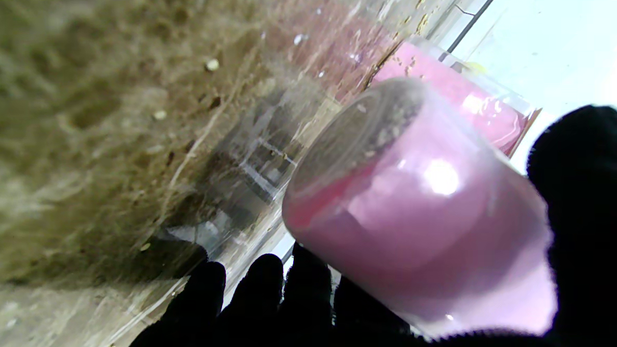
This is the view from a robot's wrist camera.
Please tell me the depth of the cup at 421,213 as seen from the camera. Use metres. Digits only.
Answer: 0.076
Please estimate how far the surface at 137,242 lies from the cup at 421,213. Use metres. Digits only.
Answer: 0.085
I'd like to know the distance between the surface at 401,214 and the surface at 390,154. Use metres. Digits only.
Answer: 0.016
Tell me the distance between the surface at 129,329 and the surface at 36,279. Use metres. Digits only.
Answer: 0.084
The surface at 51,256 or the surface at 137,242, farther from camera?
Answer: surface at 137,242
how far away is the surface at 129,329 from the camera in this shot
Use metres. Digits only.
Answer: 0.128
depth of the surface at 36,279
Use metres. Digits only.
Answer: 0.062
